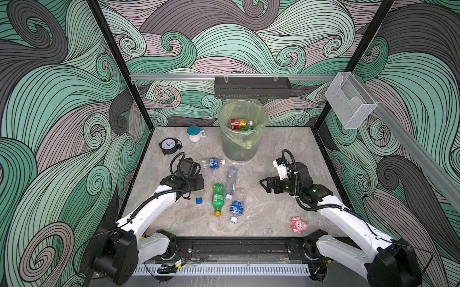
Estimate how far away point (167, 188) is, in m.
0.57
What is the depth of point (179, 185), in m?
0.58
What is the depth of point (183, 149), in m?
1.11
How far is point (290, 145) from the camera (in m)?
1.14
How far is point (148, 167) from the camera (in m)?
1.02
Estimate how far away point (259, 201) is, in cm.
89.5
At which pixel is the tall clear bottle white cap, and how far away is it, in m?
(233, 173), 0.983 m
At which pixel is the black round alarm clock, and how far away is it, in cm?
(168, 146), 109.3 cm
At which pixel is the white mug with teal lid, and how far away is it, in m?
(195, 133), 1.102 m
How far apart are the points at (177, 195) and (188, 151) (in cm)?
53.9
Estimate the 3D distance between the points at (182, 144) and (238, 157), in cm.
37.9
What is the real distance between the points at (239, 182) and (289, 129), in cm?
54.5
